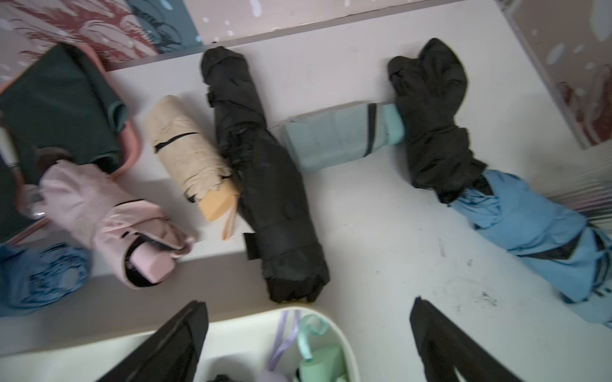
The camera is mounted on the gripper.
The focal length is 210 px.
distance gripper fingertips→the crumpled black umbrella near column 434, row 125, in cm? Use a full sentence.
The crumpled black umbrella near column 434, row 125 is located 23.9cm from the end effector's fingertips.
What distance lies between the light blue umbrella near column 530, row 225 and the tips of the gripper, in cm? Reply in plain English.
Straight-line range from the fingertips to the light blue umbrella near column 530, row 225: 25.7cm.
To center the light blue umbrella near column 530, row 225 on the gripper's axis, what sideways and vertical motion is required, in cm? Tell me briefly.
Move the gripper 22.5cm to the right and 4.0cm down.
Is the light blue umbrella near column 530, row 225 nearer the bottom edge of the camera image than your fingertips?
No.
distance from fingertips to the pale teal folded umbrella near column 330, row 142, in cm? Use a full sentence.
The pale teal folded umbrella near column 330, row 142 lies roughly 20.8cm from the fingertips.
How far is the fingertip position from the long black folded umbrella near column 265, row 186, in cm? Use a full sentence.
The separation between the fingertips and the long black folded umbrella near column 265, row 186 measures 15.6cm.
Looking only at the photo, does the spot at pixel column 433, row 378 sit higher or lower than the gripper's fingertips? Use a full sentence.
The spot at pixel column 433, row 378 is lower in the photo.
